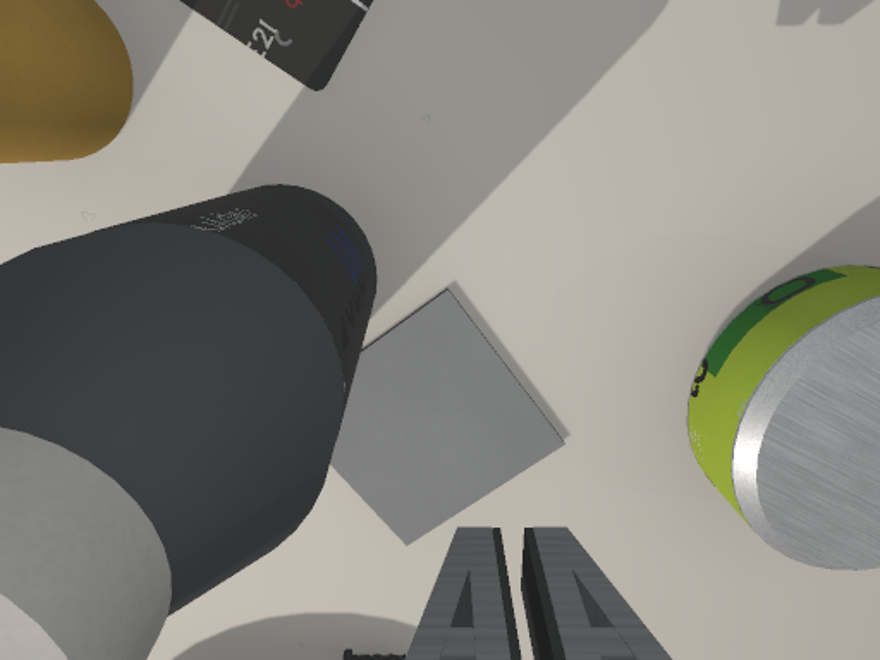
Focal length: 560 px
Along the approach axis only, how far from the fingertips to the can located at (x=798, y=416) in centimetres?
Something like 6.4cm.
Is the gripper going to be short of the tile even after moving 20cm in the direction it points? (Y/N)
N
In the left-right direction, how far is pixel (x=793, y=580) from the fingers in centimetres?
For pixel (x=793, y=580): 11.9cm right.
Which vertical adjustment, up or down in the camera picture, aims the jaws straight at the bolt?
Move down in the image.
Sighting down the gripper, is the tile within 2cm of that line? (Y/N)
N
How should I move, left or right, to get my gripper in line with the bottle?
The bottle? left.
